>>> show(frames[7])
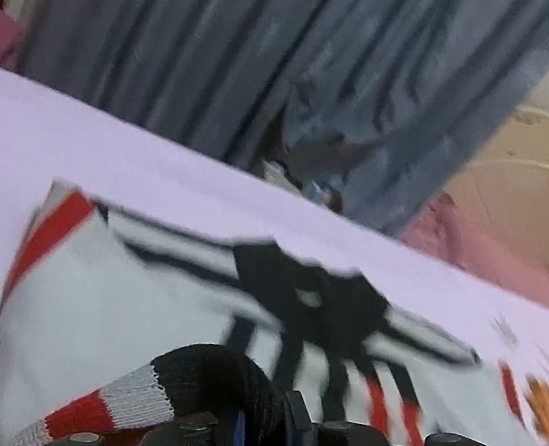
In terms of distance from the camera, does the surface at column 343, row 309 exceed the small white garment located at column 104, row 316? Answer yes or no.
yes

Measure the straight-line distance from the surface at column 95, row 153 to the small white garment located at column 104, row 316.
about 19.8 cm

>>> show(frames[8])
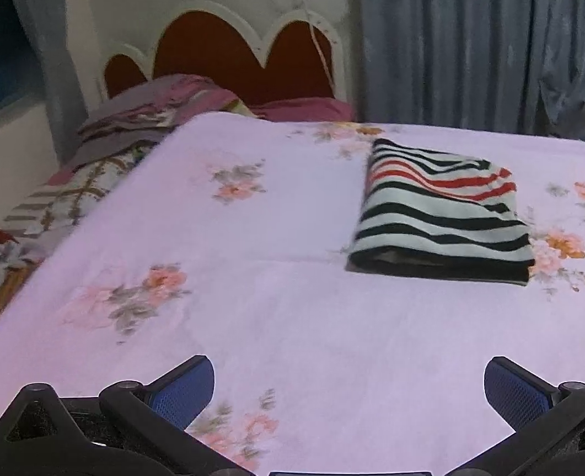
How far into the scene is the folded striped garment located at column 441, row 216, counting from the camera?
about 49.5 cm

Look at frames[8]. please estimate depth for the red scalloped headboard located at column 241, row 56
about 185.7 cm

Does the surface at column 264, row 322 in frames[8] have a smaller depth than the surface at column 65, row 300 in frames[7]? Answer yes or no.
no

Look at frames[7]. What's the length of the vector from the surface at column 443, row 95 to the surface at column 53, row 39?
about 119.7 cm

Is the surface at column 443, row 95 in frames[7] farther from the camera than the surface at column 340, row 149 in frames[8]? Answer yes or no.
yes

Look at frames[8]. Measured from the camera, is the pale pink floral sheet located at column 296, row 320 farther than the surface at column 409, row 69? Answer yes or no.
no

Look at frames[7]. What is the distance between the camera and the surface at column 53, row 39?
about 134.1 cm

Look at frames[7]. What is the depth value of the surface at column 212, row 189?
about 48.5 cm

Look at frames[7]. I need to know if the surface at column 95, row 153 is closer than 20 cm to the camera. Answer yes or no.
no

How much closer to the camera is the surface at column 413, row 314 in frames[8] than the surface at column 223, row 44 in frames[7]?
97.7 cm

